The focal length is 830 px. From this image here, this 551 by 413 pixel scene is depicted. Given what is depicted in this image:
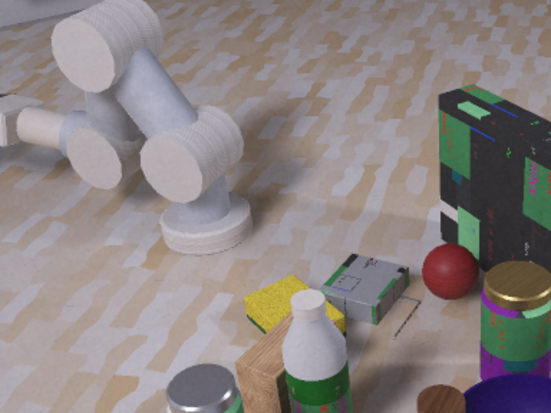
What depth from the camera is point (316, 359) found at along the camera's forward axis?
714 millimetres

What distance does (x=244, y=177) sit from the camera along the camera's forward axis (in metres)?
1.30

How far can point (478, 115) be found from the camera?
91.3 centimetres

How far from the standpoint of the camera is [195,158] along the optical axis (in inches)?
40.91

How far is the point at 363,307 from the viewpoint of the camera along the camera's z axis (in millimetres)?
934

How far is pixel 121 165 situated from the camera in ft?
3.80

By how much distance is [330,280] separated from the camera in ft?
3.21

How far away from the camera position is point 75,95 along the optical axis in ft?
5.53
